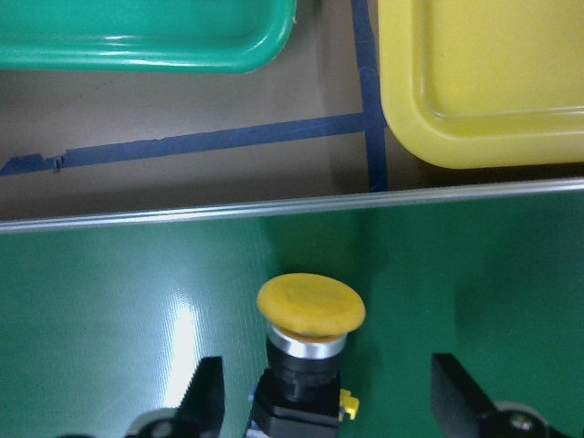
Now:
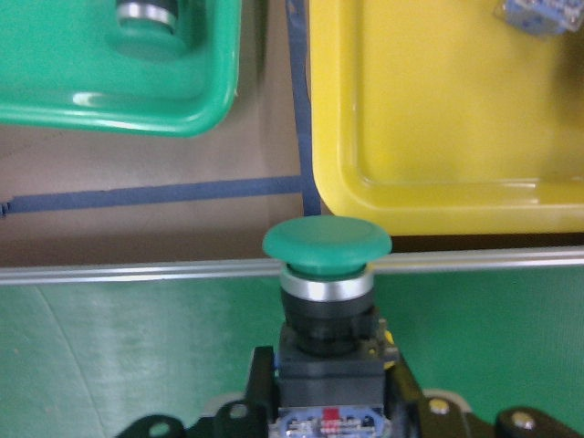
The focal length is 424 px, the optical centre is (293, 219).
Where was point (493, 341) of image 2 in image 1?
out of view
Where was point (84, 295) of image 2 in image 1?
[146, 232]
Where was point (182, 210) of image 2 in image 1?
[237, 157]
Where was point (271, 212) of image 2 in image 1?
[331, 154]
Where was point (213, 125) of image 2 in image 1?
[270, 56]
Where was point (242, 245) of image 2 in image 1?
[301, 192]
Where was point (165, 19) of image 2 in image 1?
out of view
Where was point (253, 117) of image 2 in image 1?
[310, 51]
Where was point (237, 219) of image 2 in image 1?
[295, 164]
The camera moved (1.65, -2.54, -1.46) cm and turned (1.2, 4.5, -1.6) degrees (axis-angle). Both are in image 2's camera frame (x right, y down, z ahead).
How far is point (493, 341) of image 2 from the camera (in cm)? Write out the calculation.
In image 1: out of view, so can't triangulate
Depth by eye: about 17.9 cm
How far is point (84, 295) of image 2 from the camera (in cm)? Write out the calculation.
In image 1: (146, 232)
Lens distortion: small
With the camera's turn undone = (146, 232) rotated by (-1.2, -4.5, 1.6) degrees = (107, 237)
Disparity in y = 237 - 295 = -58 px
Pixels from centre = 237 - 219 = 18 px
Depth = (focal length * move down - pixels from centre * move ahead) / disparity = (424 * (-2.54) - 18 * (-1.46)) / (-58) = (-1076.96 - (-26.28)) / (-58) = -1050.68 / (-58) = 18.1 cm
